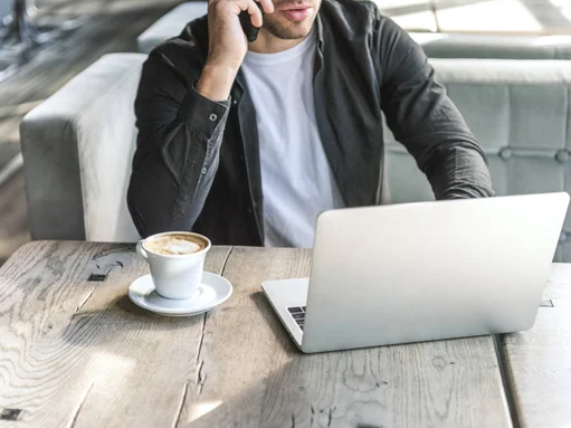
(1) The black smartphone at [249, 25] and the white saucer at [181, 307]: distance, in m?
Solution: They're about 0.62 m apart.
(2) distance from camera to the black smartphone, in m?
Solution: Its depth is about 2.32 m.
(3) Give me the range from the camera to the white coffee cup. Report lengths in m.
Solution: Roughly 1.90 m.
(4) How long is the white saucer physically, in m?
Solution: Approximately 0.14 m.
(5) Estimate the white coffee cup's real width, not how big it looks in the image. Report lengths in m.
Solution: About 0.09 m, judging by the image.
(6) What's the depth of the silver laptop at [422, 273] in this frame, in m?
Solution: Looks like 1.77 m.
